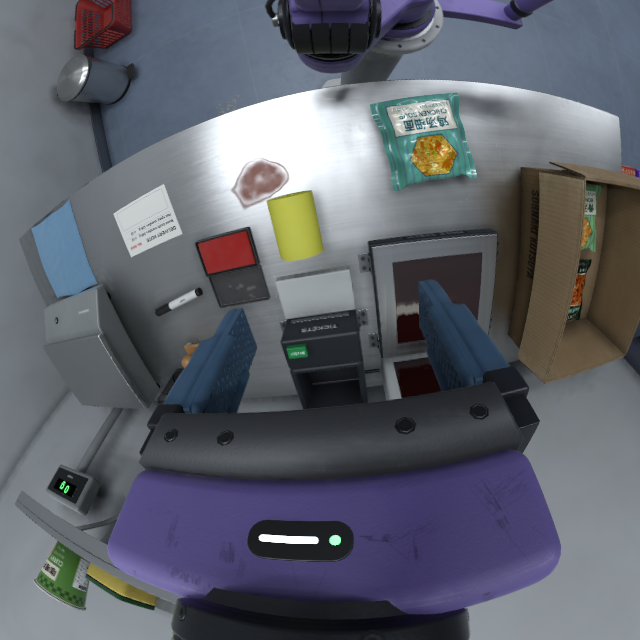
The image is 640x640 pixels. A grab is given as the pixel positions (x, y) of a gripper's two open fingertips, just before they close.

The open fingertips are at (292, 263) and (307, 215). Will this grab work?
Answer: No

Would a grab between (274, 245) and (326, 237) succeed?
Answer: Yes

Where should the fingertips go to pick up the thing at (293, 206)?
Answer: [[269, 230], [324, 219]]

